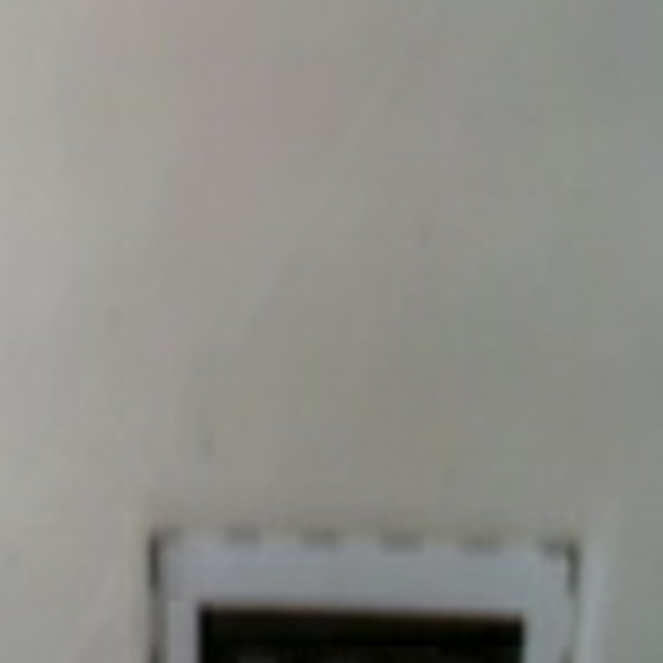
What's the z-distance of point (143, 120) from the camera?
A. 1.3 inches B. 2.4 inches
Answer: B
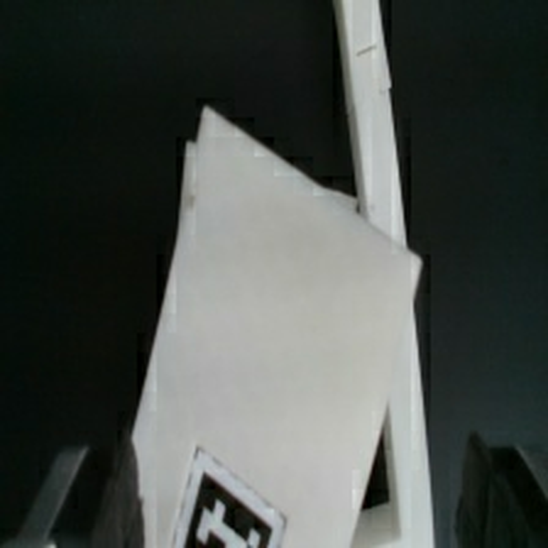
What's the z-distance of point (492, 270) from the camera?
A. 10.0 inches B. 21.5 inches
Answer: A
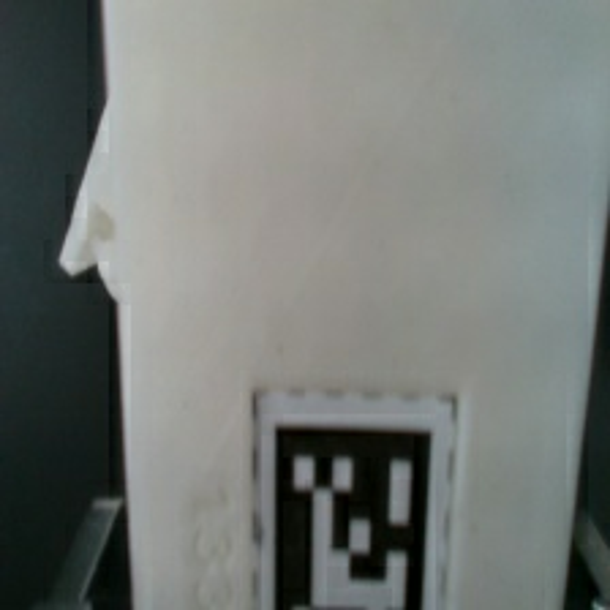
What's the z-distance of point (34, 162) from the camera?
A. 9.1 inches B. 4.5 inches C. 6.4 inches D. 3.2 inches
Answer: A
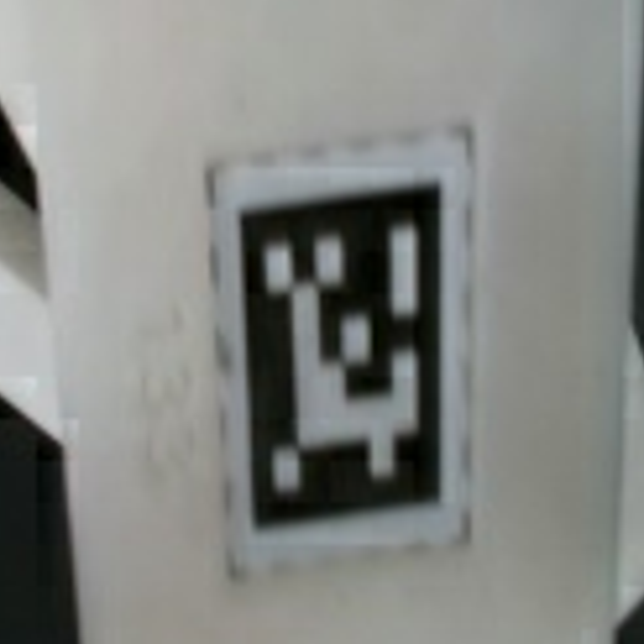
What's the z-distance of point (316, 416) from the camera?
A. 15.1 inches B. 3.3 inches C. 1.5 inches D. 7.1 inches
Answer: B
